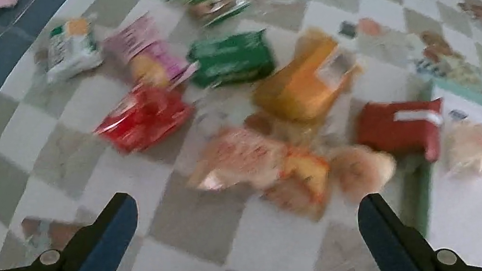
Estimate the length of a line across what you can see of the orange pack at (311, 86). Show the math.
Actual span ≈ 5.1 cm
Edge pixels: (286, 65), (333, 104)
Span in the image = √((333 − 286)² + (104 − 65)²) = 61 px
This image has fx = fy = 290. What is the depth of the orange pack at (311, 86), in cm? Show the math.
Depth = focal length × actual span / span in the image = 290 × 5.1 / 61 = 24.2 cm
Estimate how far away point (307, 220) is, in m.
0.216
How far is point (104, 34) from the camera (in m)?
0.296
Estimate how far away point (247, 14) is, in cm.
31.5
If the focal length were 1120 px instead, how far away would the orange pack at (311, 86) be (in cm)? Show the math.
Depth = focal length × actual span / span in the image = 1120 × 5.1 / 61 = 93.6 cm
